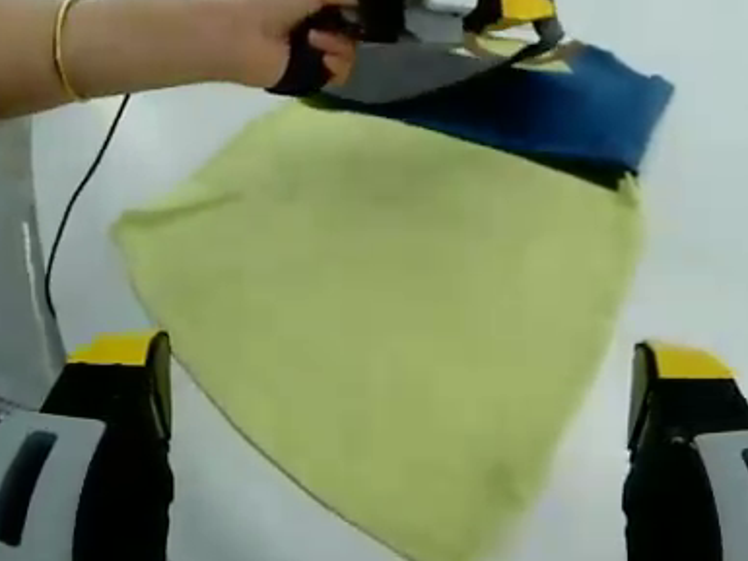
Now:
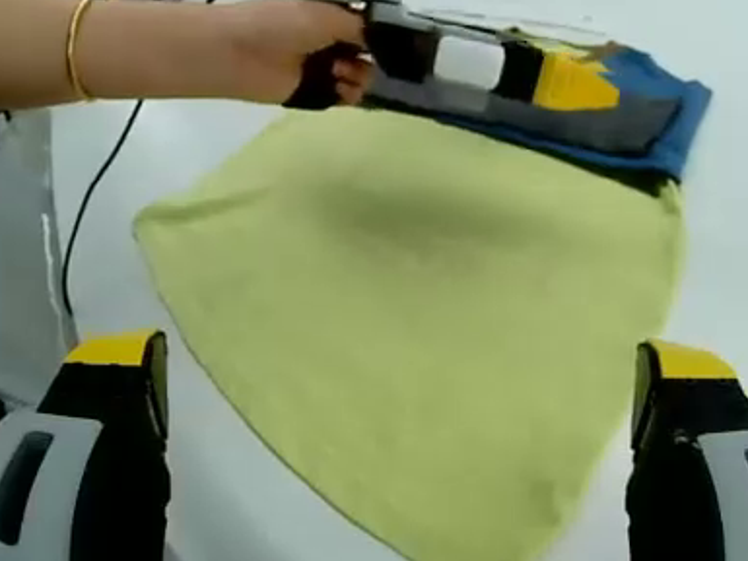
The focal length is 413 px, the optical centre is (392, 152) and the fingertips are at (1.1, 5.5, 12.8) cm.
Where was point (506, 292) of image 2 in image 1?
[468, 284]
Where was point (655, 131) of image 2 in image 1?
[615, 125]
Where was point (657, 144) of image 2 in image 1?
[617, 138]
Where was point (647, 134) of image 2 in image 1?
[607, 129]
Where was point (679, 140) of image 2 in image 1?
[638, 134]
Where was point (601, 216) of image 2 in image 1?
[561, 210]
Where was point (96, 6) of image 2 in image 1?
[80, 4]
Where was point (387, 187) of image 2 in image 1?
[355, 185]
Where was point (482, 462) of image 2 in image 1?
[447, 450]
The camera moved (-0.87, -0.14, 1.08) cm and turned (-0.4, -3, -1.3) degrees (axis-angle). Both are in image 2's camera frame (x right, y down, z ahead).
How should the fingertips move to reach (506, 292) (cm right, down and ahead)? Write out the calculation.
Match in image 1: (468, 284)
Lens distortion: too large to triangulate
Depth ~ 19.5 cm
Right of the camera ~ 5.8 cm
Down from the camera ~ 7.1 cm
Offset = (right, down, depth) - fingertips = (5.8, 7.1, 19.5) - (1.1, 5.5, 12.8) = (4.7, 1.6, 6.7) cm
Would the fingertips close on that exact spot? no
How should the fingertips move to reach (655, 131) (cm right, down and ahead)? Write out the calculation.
Match in image 1: (615, 125)
Lens distortion: too large to triangulate
Depth ~ 24.9 cm
Right of the camera ~ 18.7 cm
Down from the camera ~ -1.5 cm
Offset = (right, down, depth) - fingertips = (18.7, -1.5, 24.9) - (1.1, 5.5, 12.8) = (17.6, -7.0, 12.1) cm
Would the fingertips close on that exact spot? no
